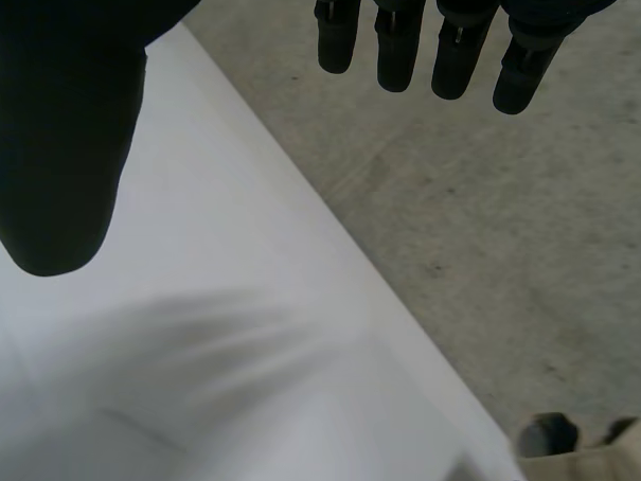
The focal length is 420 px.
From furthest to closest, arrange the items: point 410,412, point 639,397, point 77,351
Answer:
1. point 639,397
2. point 410,412
3. point 77,351

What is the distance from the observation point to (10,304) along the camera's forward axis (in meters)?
0.19

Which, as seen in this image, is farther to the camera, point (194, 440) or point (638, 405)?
point (638, 405)

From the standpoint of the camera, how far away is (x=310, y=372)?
323 millimetres

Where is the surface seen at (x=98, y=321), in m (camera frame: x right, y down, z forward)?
(-0.115, 0.042, 0.214)

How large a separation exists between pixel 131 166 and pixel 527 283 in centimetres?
51.9

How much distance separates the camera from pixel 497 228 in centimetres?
60.0

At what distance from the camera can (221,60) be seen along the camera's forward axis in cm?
83.0

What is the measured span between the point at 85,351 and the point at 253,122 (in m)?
0.60

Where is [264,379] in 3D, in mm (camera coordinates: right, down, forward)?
(-37, 93, 277)

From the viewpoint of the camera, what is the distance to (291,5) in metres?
0.76

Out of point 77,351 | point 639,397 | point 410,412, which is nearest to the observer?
point 77,351

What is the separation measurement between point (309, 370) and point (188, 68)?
54.4cm

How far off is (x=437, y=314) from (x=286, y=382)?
15.59 inches

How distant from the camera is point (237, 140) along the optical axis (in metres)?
0.59

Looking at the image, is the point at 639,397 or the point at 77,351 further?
the point at 639,397

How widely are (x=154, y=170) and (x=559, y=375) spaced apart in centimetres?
56.4

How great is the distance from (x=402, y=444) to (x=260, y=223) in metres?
0.25

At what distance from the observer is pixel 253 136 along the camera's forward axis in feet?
2.21

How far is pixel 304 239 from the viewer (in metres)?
0.51

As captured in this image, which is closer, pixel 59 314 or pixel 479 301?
pixel 59 314

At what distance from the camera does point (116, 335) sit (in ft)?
0.71

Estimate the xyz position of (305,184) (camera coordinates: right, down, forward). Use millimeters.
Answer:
(-25, -94, 706)
